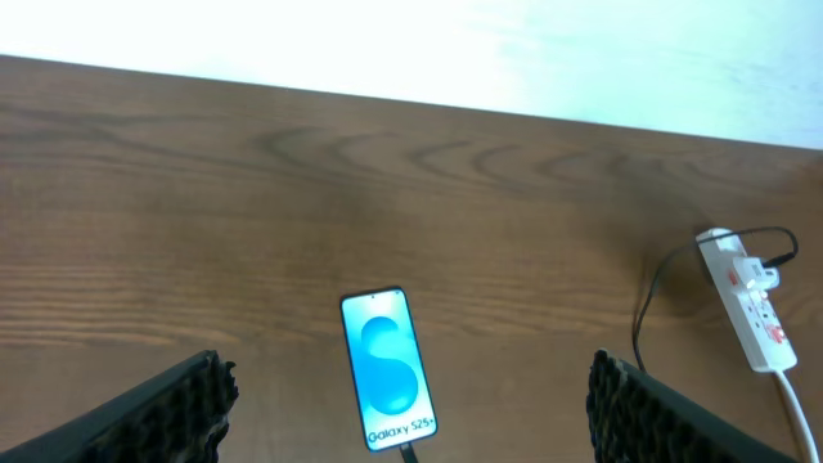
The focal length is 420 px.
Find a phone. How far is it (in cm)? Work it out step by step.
Location: (395, 405)
Endpoints: (352, 375), (421, 359)
Size in pixels = √((421 − 352)² + (375 − 359)²) = 71 px
Physical size ≈ 7.5 cm
Depth = focal length × physical size ÷ size in pixels = 420 × 7.5 ÷ 71 = 44.4 cm
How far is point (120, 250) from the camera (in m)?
0.436
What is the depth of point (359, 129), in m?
0.581
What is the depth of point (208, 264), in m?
0.452
